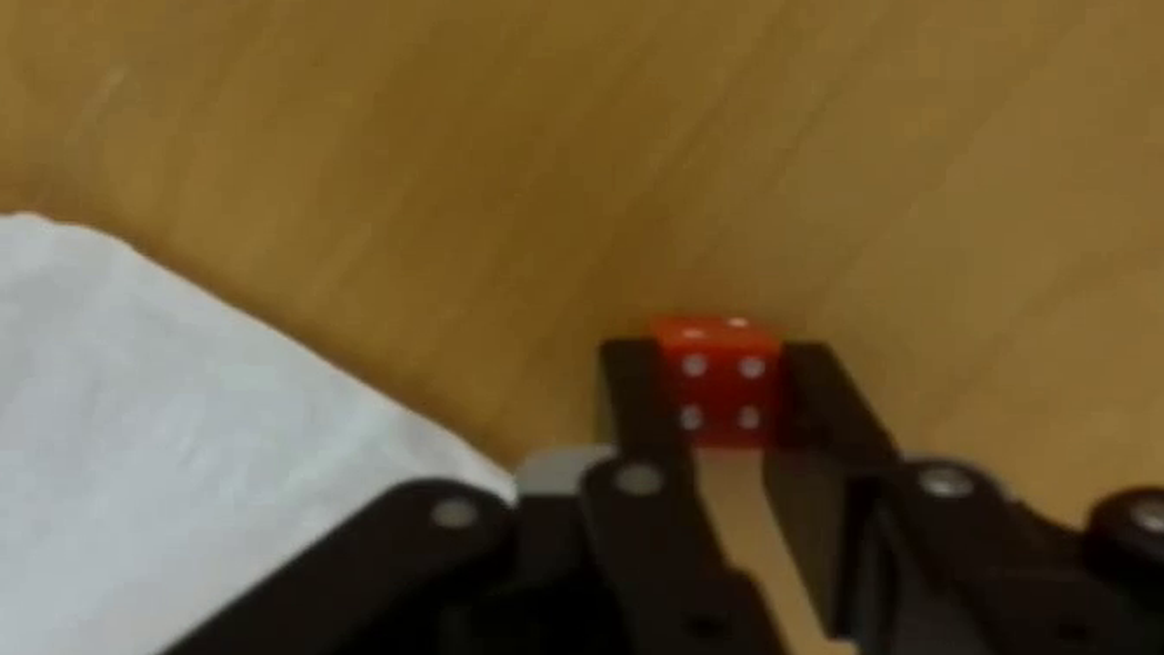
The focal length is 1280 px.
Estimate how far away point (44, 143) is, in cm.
17.3
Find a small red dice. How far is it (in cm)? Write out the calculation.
Location: (725, 391)
Edges: (717, 319), (721, 447)
Span in the image = √((721 − 717)² + (447 − 319)²) = 128 px
True span ≈ 1.7 cm
Depth = focal length × true span ÷ span in the image = 1280 × 1.7 ÷ 128 = 17.0 cm
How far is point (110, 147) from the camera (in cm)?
17.3
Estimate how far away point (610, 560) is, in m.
0.109
